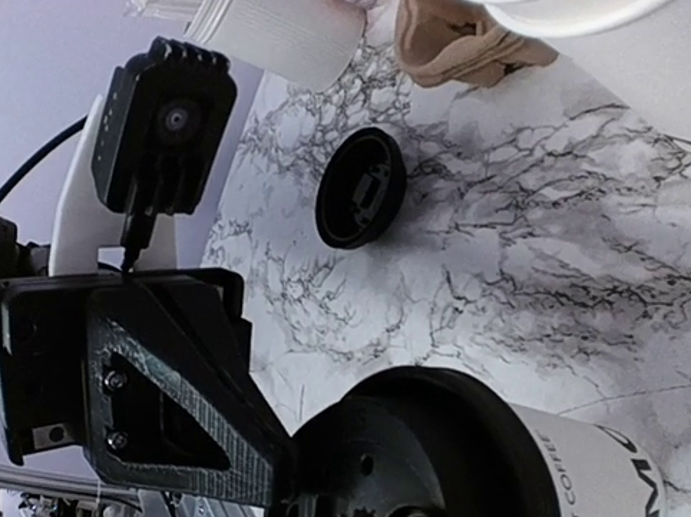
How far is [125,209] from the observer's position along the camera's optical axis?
142 millimetres

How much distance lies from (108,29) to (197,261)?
397 mm

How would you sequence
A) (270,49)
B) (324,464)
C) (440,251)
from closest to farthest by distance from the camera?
(324,464) < (440,251) < (270,49)

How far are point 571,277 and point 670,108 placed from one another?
0.325ft

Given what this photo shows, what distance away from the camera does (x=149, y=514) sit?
68.8 cm

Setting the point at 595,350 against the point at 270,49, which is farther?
the point at 270,49

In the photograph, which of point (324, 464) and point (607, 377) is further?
point (607, 377)

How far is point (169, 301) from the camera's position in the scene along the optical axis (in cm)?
15.2

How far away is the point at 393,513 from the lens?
90mm

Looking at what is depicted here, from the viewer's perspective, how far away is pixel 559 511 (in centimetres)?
8.0

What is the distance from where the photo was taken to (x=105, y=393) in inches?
5.31

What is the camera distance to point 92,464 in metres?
0.143

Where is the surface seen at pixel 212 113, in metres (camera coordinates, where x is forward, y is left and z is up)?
(0.145, 0.041, 0.045)

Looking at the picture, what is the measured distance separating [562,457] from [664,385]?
3.74 inches

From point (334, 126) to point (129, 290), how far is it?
1.114 ft

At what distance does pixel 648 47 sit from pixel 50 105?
754 mm

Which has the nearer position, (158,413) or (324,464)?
(324,464)

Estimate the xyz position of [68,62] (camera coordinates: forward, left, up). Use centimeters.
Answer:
(62.3, 41.2, 29.9)

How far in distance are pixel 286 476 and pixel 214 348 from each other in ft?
0.145

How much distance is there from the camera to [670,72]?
0.103m

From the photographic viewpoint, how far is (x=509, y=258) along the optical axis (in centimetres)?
23.9

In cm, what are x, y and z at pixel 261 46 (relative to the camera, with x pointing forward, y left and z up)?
(43.7, 7.9, 20.2)

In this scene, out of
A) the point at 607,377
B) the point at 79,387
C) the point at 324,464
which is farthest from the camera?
the point at 607,377
